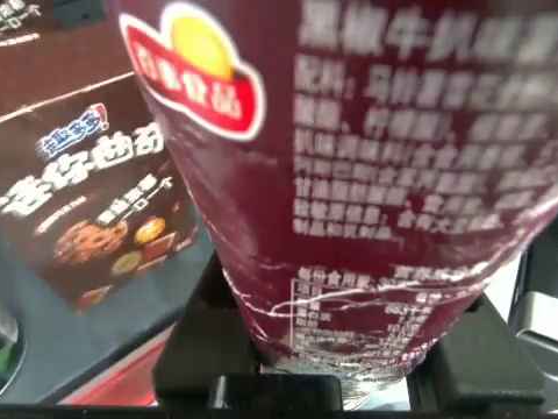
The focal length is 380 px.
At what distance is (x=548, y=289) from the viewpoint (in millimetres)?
398

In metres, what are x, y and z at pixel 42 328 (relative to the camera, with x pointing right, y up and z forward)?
(-0.142, -0.072, 0.231)

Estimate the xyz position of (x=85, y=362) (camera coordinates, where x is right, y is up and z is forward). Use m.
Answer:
(-0.113, -0.090, 0.225)

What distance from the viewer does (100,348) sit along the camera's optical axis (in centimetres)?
23.0

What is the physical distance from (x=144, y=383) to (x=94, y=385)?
1.19 inches

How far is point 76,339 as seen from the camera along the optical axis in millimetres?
230

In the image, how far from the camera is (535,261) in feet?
1.385

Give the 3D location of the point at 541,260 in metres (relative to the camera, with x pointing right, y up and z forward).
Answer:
(0.304, -0.059, 0.422)

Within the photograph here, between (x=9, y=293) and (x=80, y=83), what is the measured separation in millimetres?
169

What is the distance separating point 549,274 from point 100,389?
0.450 m

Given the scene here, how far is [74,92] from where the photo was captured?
0.140 metres

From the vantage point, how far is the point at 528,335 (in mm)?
366

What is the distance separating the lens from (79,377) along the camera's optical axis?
0.721 feet

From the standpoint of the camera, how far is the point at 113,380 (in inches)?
8.85

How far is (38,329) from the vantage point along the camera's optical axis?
0.756 feet
